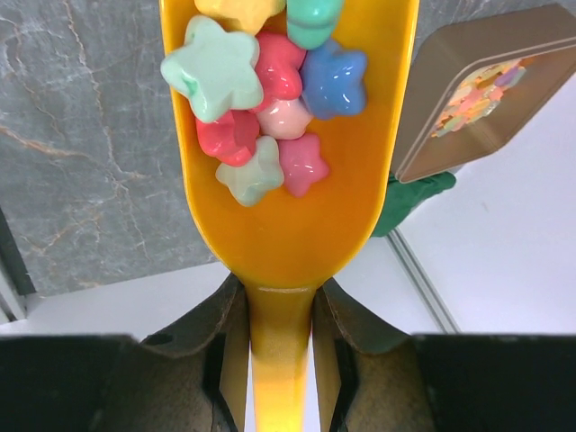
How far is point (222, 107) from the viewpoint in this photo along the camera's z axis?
0.294ft

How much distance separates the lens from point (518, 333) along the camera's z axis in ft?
2.090

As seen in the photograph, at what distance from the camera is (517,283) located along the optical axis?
0.628 metres

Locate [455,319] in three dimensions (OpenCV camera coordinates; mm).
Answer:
(362, 220, 746)

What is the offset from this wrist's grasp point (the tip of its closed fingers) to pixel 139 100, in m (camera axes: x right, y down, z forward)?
(-0.111, -0.110, 0.120)

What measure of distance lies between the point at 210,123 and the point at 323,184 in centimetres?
4.8

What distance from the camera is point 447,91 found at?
329mm

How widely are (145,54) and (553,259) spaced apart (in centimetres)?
66.2

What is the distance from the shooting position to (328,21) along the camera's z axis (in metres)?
0.092

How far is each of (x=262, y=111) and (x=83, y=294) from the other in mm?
522

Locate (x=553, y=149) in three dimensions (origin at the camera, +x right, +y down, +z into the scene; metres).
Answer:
(0.427, -0.107, 0.556)

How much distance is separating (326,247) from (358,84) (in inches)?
2.02

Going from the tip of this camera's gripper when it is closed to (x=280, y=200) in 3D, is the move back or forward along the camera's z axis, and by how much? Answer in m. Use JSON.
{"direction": "back", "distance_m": 0.022}

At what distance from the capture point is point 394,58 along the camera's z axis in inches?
3.68

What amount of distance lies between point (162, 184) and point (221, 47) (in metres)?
0.301

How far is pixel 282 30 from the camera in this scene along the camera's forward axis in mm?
102

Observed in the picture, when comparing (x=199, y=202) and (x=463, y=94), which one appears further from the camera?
(x=463, y=94)

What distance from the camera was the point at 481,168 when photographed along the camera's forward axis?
65.6cm

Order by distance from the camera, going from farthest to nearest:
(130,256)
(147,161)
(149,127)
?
(130,256)
(147,161)
(149,127)

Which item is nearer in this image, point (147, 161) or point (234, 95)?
point (234, 95)

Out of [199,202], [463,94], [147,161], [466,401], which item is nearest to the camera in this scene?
[466,401]

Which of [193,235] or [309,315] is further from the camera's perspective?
[193,235]

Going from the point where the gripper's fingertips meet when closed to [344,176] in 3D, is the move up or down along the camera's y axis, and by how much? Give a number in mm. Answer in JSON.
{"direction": "up", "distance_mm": 35}

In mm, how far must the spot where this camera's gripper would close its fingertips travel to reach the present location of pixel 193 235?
357

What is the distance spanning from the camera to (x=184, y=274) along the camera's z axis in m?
0.588

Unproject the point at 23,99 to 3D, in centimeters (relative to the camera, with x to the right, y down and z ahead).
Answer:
(-17.6, -7.9, 23.3)

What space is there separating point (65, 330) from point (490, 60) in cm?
60.6
